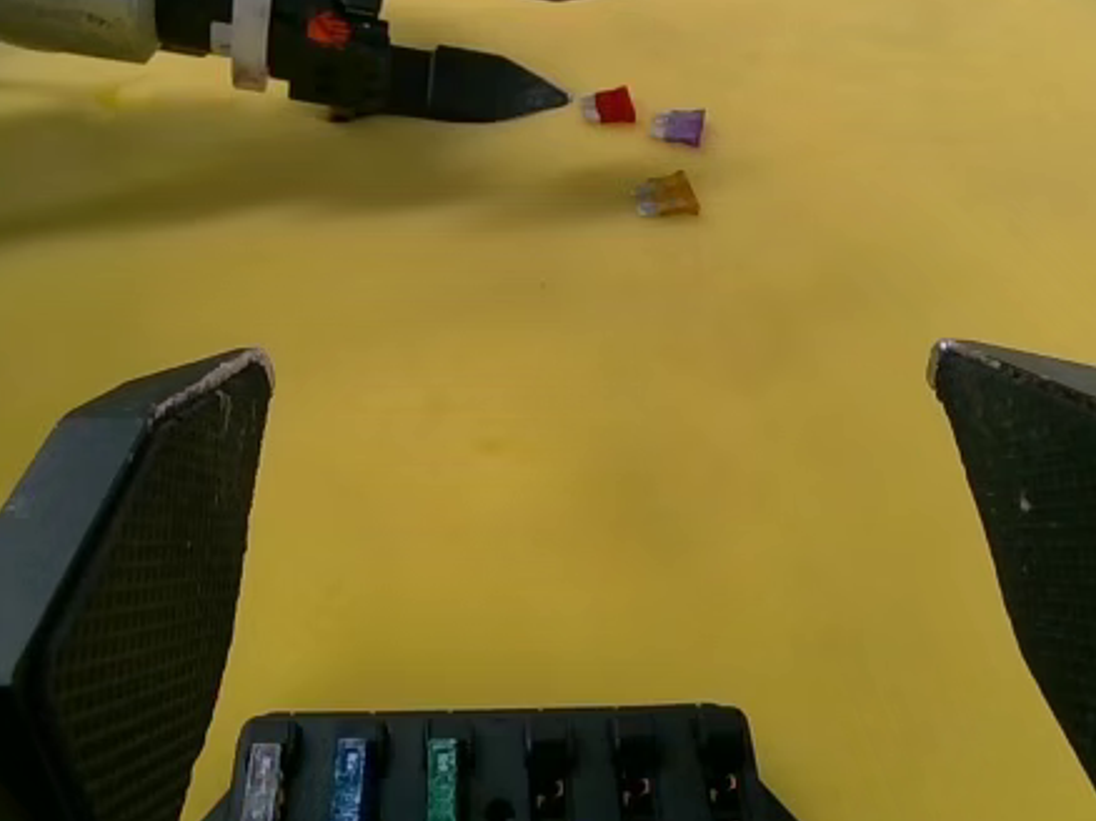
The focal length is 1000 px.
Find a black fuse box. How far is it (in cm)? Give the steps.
Pixel: (596, 799)
Edges: (221, 802), (779, 802)
Span in the image = 779 - 221 = 558 px
True span ≈ 9.8 cm
Distance from the camera = focal length · true span / span in the image = 1000 · 9.8 / 558 = 17.6 cm
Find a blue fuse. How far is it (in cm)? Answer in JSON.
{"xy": [351, 817], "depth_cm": 16.2}
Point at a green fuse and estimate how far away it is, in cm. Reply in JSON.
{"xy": [441, 749], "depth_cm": 17.2}
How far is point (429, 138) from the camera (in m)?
0.34
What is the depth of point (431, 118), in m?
0.35
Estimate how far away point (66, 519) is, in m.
0.07
